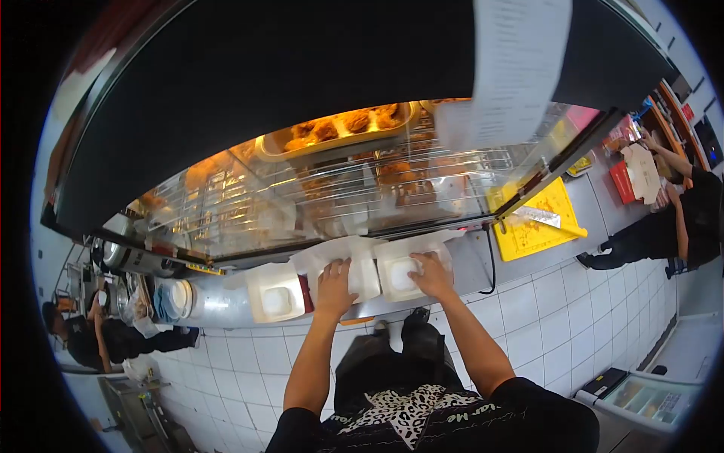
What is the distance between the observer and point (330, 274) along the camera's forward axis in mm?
549

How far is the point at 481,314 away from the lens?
1368 millimetres

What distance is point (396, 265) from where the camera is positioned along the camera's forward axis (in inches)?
24.80

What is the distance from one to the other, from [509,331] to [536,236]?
3.416 ft

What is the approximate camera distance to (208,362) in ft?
4.545

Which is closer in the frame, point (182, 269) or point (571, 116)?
point (571, 116)

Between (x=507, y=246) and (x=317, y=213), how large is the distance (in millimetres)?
551

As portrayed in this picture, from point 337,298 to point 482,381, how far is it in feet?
1.192

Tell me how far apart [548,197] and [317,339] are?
0.812 meters

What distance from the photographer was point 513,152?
1.344ft

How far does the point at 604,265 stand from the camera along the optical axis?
4.322 feet

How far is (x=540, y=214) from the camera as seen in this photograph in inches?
25.02

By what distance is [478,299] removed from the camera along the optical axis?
139.8 centimetres

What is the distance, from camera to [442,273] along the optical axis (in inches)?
20.56

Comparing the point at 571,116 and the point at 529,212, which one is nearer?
the point at 571,116

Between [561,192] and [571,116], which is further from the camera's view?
[561,192]

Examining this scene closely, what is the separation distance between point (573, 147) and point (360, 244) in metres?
0.524

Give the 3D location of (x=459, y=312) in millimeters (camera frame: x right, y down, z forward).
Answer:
(149, 181, 441)

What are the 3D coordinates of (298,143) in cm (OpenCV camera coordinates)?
(-13.4, -12.2, 31.7)

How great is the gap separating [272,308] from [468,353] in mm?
542

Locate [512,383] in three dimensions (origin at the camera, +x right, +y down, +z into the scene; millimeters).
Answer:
(216, 275, 289)
